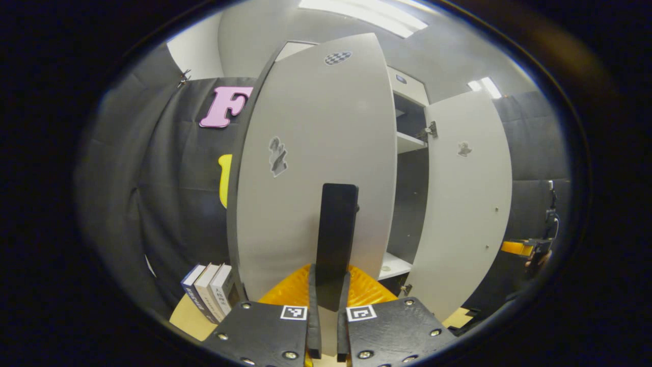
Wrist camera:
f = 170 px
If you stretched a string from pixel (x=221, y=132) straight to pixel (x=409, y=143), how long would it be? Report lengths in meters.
roughly 0.768 m
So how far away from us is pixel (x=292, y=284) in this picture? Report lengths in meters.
Close to 0.093 m.
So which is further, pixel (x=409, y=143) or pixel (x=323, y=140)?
Pixel (x=409, y=143).
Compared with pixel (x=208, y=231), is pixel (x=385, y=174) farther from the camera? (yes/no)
no
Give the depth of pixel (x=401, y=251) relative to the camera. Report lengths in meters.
About 0.482 m from the camera.
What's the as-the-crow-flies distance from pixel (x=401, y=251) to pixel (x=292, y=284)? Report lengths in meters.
About 0.514 m.
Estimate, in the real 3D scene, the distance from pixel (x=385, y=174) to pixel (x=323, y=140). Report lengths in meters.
Estimated: 0.069 m.
